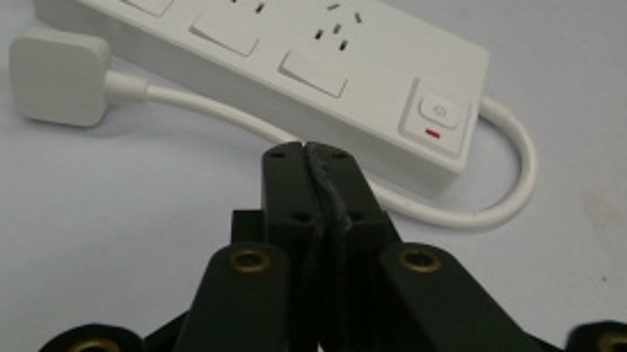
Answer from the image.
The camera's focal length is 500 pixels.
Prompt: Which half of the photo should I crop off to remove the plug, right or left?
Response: left

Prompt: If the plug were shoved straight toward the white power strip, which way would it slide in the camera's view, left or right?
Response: right

